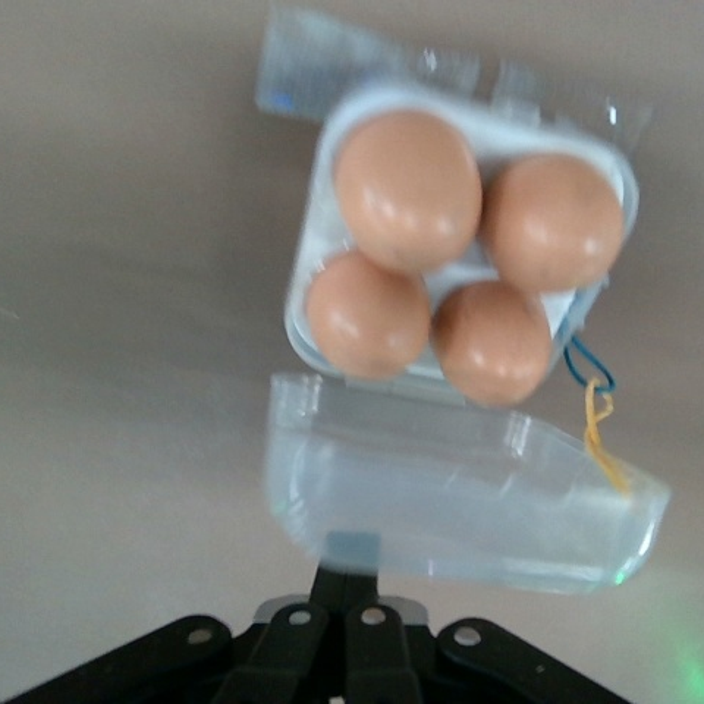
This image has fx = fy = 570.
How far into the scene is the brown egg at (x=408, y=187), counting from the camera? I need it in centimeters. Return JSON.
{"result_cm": 15.9}
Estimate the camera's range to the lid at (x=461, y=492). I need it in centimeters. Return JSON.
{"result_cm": 19.6}
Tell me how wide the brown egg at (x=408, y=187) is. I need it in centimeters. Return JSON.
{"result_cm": 4.1}
